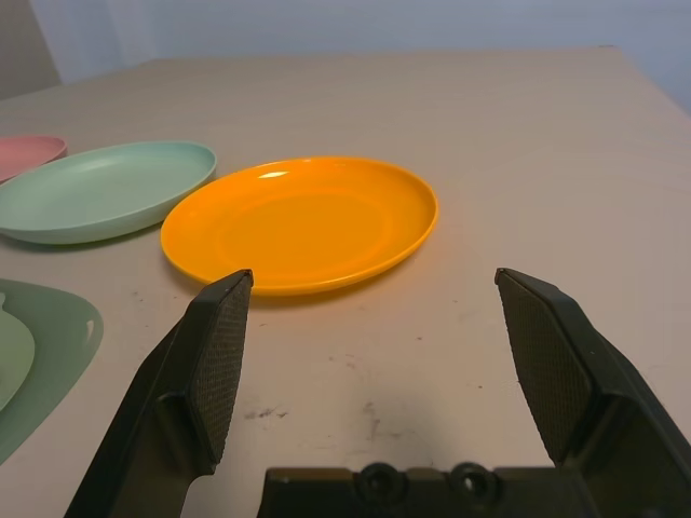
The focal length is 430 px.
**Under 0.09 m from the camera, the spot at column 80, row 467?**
No

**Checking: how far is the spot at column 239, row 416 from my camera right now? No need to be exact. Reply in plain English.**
Close to 0.19 m.

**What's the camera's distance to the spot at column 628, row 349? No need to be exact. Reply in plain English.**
Maybe 0.21 m.

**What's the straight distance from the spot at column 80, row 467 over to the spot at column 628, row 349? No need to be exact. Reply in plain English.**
Straight line: 0.26 m.

